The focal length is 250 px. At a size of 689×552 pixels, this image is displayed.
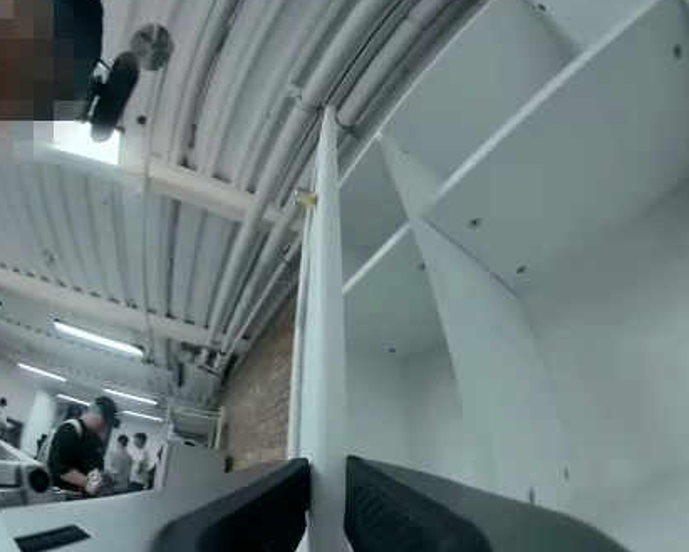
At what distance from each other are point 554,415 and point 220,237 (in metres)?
2.102

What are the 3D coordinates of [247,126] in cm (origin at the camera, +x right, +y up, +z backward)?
(-53.6, 87.1, -133.6)

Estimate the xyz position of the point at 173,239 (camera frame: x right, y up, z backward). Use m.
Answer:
(-1.378, 0.347, -1.841)

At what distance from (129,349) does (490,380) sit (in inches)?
137.65

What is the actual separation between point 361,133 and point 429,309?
980mm

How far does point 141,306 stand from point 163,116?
83.93 inches

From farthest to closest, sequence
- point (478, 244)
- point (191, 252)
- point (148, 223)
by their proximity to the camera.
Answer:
point (191, 252) > point (148, 223) > point (478, 244)

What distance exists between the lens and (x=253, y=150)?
1425 millimetres

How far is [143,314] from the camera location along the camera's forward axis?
2.429m

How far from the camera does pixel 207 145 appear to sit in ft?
4.501

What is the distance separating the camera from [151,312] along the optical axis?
248.6 cm

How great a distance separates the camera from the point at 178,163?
141.5 cm

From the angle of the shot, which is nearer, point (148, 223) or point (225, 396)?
point (148, 223)

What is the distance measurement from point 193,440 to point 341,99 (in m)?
3.954

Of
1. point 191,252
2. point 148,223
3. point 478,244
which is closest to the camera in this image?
point 478,244

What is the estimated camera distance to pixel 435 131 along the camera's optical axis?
486 millimetres

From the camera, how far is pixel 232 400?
91.96 inches

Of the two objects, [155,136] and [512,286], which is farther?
[155,136]

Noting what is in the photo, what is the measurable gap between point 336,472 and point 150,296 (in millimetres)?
2998

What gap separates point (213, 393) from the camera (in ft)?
11.176

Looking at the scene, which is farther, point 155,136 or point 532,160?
point 155,136

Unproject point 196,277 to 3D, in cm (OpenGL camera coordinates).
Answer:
(-137.5, 2.3, -217.1)

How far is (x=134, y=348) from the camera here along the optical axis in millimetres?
2327
